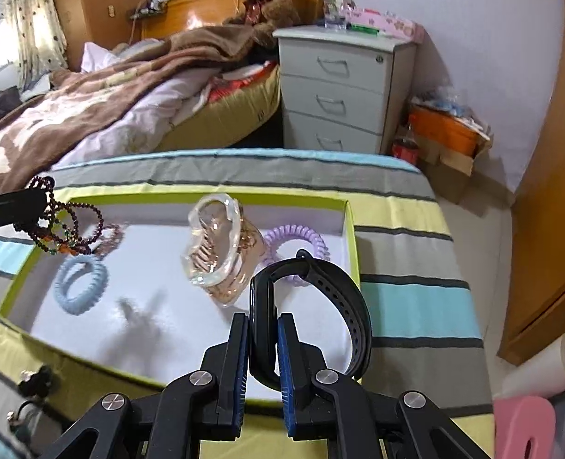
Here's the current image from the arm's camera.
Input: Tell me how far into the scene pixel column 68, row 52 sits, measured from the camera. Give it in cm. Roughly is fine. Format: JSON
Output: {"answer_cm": 160}
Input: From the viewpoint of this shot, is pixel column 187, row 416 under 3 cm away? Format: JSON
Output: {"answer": false}
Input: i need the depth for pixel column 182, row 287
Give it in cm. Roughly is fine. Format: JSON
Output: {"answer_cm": 20}
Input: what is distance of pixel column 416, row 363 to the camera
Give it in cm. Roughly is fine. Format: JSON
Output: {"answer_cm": 16}
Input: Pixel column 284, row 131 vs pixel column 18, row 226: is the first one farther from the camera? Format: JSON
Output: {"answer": true}
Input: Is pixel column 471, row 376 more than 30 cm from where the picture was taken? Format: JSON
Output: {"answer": false}
